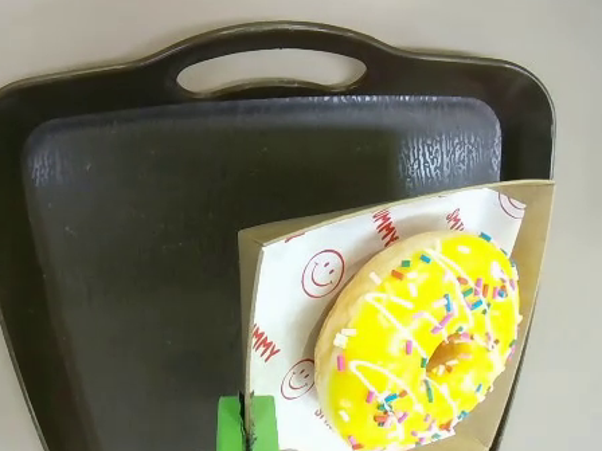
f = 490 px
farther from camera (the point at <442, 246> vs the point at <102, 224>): the point at <102, 224>
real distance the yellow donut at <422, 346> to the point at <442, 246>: 1.3 inches
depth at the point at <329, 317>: 5.9 inches
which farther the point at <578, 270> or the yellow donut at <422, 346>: the point at <578, 270>
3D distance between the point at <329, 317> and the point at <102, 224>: 5.3 inches
